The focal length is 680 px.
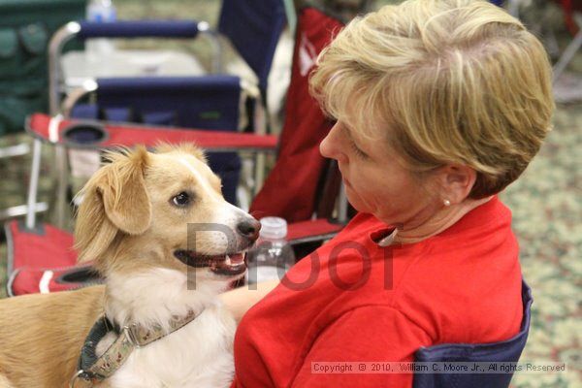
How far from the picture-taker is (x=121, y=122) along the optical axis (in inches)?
88.7

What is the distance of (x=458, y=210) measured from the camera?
96 centimetres

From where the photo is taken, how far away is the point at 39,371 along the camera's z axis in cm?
134

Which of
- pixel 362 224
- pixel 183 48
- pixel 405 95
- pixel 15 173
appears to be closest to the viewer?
pixel 405 95

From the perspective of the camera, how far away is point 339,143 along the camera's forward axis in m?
0.96

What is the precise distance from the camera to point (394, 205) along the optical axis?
96cm

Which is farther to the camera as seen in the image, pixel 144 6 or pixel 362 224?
pixel 144 6

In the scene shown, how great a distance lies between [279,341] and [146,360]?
13.9 inches

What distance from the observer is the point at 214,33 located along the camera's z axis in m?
2.62

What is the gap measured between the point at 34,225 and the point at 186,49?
2.75 m

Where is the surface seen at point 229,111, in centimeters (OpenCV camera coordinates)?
(-21, -29, 236)

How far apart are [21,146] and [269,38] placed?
1592mm

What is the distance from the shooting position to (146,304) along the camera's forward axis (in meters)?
1.29

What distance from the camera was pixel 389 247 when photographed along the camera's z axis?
38.4 inches

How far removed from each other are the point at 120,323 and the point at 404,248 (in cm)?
61

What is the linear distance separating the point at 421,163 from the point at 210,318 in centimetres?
61

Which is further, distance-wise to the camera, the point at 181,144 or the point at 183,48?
the point at 183,48

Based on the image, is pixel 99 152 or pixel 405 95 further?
pixel 99 152

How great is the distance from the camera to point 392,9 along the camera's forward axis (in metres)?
0.92

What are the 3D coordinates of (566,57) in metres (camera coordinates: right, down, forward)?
(1.61, -0.80, 3.96)

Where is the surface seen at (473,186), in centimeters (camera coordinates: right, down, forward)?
(25, -1, 91)

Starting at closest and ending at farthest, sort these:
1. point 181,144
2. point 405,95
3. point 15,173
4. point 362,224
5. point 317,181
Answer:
point 405,95
point 362,224
point 181,144
point 317,181
point 15,173

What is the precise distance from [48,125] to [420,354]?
151 centimetres
